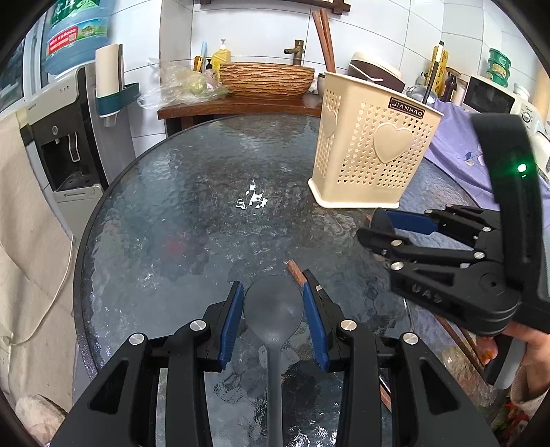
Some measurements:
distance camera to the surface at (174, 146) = 13.9 inches
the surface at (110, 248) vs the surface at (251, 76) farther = the surface at (251, 76)
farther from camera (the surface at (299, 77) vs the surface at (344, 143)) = the surface at (299, 77)
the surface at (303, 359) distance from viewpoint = 5.3 inches
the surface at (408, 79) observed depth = 34.0 inches
